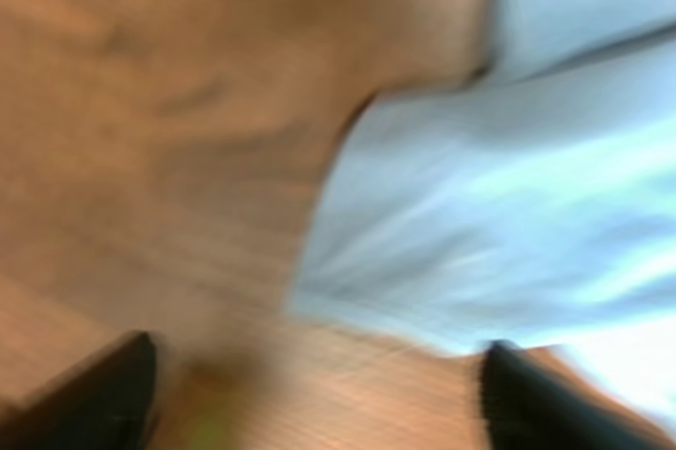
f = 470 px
Question: how far till the fingertips are even with the fabric seen at (547,214)
Answer: 0.070 meters

Question: The fabric seen at (547,214) left of the gripper? True or false?
Answer: False

